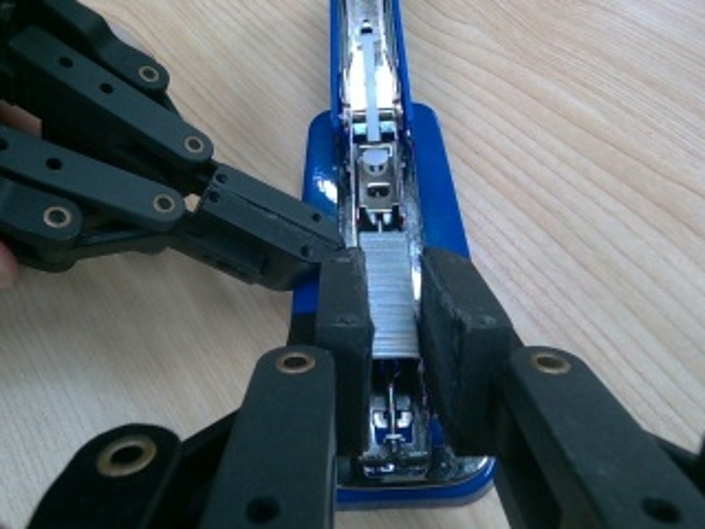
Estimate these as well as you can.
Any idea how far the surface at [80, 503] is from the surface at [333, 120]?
Around 12.3 cm.
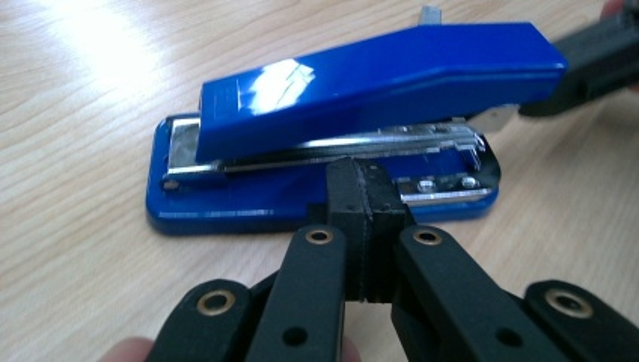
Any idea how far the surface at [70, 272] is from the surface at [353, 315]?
Around 9.0 cm.
